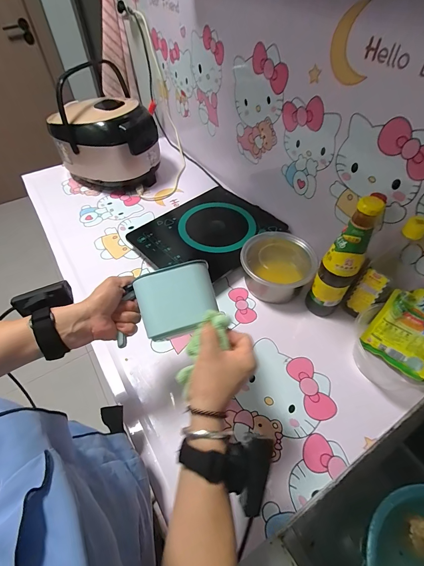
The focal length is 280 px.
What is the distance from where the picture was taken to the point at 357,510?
0.552 m

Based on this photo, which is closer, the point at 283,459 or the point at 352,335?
the point at 283,459

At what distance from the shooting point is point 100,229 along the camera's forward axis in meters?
0.803

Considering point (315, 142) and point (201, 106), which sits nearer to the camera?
point (315, 142)

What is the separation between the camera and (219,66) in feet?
2.391

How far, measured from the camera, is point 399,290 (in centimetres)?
52.7

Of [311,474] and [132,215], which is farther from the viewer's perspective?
[132,215]

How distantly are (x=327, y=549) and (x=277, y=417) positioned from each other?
0.291 meters

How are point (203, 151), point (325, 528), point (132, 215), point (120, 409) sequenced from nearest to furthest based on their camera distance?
point (120, 409)
point (325, 528)
point (132, 215)
point (203, 151)

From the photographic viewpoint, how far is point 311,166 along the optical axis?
62.5 centimetres

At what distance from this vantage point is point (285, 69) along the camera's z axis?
0.584m

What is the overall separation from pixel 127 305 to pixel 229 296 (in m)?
0.302

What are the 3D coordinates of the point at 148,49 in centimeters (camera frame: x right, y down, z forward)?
(-22.3, -81.9, 101.3)

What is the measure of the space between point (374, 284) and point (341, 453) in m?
0.299

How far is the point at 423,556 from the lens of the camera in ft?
1.517

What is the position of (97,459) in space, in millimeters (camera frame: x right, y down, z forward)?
(-126, 195, 301)

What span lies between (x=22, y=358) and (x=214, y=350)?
23.9 cm

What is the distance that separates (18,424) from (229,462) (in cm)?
19.4

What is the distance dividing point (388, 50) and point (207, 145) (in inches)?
35.68

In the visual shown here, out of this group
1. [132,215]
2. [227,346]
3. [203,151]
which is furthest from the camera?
[203,151]

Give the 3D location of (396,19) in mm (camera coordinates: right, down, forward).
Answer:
(258, -368, 408)

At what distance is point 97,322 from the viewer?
36.0 centimetres

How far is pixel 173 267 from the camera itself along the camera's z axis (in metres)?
0.366
